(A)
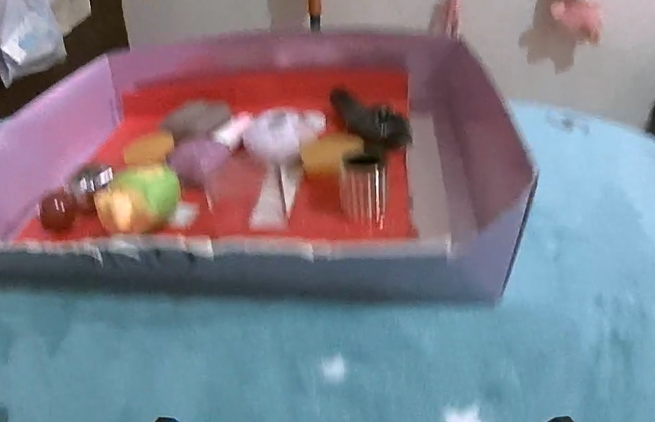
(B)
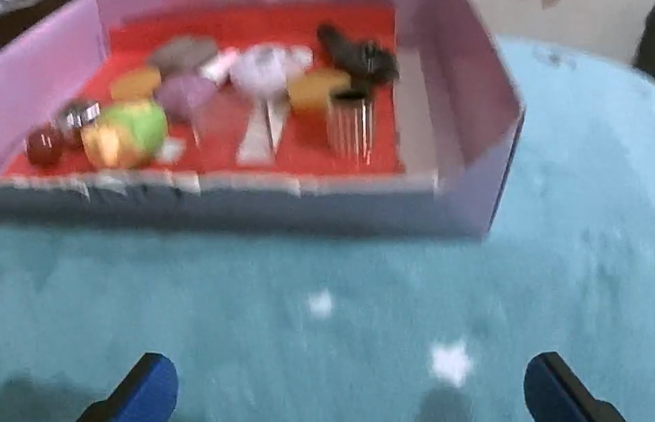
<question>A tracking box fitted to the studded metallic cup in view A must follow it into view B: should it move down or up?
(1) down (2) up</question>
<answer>(2) up</answer>
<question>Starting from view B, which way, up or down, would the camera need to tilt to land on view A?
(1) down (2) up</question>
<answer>(2) up</answer>
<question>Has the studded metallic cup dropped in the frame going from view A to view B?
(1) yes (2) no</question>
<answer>(2) no</answer>
